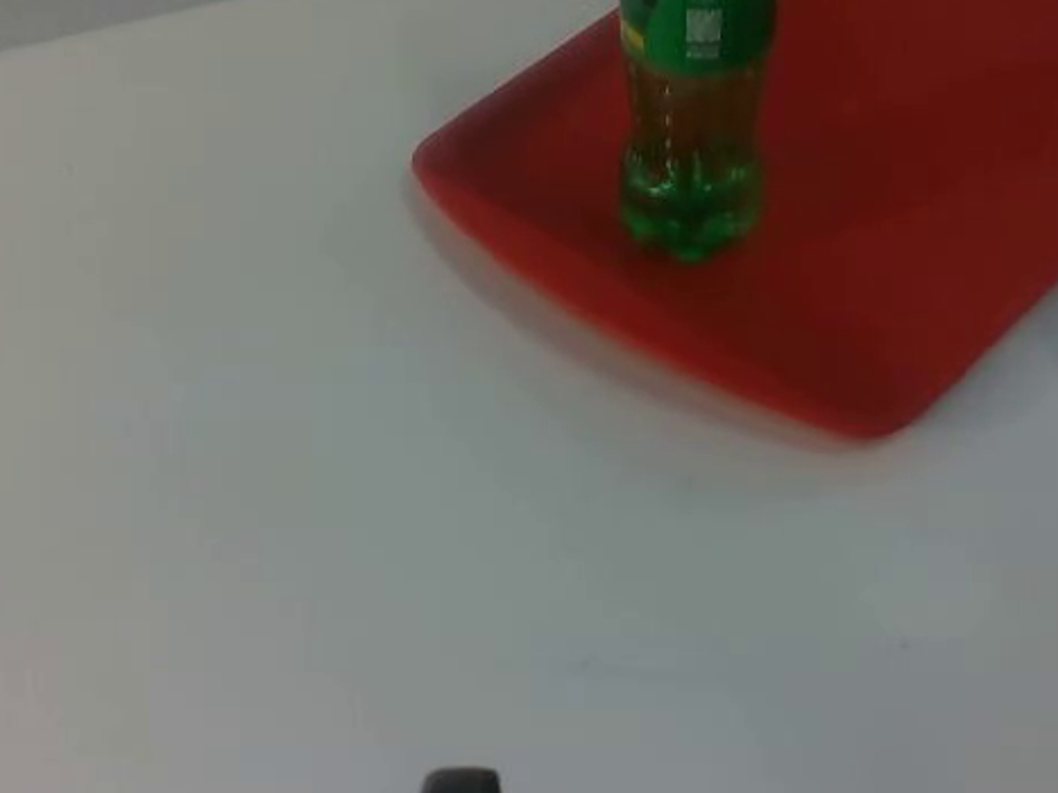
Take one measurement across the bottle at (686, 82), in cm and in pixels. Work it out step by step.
Physical size ≈ 4.9 cm
Opposite edges: (627, 79), (759, 87)
Size in pixels = sqrt((759 - 627)^2 + (87 - 79)^2) = 132 px
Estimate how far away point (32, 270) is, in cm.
60.0
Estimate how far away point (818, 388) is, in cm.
52.0
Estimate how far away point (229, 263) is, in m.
0.597
